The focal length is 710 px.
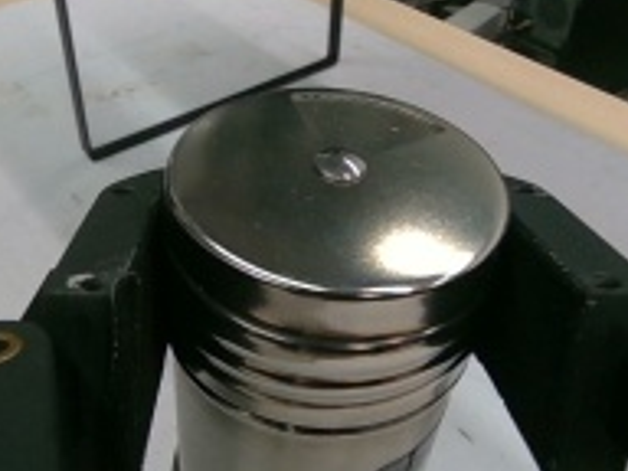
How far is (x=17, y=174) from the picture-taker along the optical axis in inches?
15.92

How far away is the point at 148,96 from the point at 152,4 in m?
0.155

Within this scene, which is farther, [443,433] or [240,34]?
[240,34]

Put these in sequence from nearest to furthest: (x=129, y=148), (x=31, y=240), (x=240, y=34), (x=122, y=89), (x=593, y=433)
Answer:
(x=593, y=433)
(x=31, y=240)
(x=129, y=148)
(x=122, y=89)
(x=240, y=34)

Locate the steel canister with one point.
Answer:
(328, 318)

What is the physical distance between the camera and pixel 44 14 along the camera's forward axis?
1.871 ft

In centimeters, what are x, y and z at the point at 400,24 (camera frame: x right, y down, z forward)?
(7.1, -17.5, 58.5)

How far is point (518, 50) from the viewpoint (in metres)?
1.735

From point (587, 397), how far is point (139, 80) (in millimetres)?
466

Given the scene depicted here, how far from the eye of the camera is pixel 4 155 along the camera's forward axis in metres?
0.419

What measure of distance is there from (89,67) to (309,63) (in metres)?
0.162

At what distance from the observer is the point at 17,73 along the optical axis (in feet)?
1.620

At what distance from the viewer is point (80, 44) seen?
20.93 inches

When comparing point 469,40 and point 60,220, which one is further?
point 469,40

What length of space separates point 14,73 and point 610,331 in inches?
19.94

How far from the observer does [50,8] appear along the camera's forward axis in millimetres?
582

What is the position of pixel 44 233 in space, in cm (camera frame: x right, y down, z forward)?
(-14.4, -0.1, 36.9)

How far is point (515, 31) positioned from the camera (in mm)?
1723
